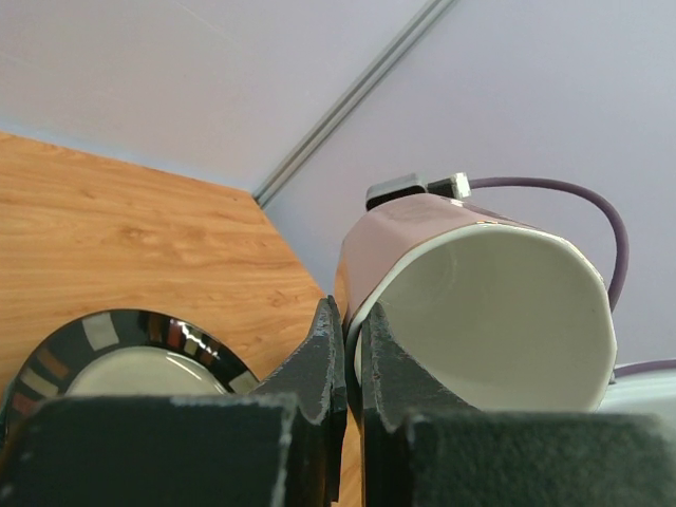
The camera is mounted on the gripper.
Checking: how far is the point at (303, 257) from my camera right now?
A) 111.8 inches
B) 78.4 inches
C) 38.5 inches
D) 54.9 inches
C

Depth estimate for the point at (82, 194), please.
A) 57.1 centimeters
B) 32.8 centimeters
A

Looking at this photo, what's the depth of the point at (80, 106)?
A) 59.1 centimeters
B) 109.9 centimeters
A

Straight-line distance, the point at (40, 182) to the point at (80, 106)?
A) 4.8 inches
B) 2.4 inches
A

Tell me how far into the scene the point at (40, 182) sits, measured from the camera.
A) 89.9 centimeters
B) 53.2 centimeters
B

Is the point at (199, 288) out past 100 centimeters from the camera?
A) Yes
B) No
B

